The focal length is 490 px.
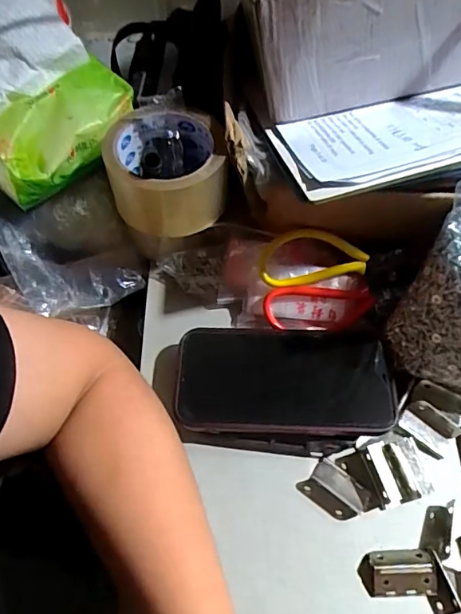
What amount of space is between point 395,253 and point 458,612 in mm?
263

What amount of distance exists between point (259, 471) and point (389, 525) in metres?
0.097

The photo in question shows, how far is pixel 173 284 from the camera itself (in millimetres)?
437

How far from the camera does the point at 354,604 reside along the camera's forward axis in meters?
0.319

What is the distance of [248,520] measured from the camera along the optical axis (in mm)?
346

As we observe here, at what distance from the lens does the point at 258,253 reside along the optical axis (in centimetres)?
41.8

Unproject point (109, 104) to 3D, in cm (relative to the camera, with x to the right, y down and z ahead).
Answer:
(-9.9, -16.6, 40.0)

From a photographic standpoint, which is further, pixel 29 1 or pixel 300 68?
pixel 29 1

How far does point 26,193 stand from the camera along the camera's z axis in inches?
15.67

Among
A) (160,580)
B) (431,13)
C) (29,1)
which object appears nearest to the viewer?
(160,580)

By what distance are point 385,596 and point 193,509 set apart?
0.475 feet

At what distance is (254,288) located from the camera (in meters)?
0.413

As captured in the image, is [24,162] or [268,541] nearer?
[268,541]

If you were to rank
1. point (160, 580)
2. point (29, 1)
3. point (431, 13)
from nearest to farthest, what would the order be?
point (160, 580) → point (431, 13) → point (29, 1)

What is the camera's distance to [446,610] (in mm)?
317

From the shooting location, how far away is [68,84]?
395mm

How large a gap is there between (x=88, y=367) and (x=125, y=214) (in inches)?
5.30

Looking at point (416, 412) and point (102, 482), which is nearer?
point (102, 482)

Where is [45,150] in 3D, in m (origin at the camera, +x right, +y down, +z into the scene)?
(-0.145, -0.123, 0.385)

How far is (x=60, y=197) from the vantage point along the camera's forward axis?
1.440 ft

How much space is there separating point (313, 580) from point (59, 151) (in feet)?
1.192

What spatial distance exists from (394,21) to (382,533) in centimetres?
35.4

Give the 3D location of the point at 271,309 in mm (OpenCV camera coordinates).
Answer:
(34, 2, 403)
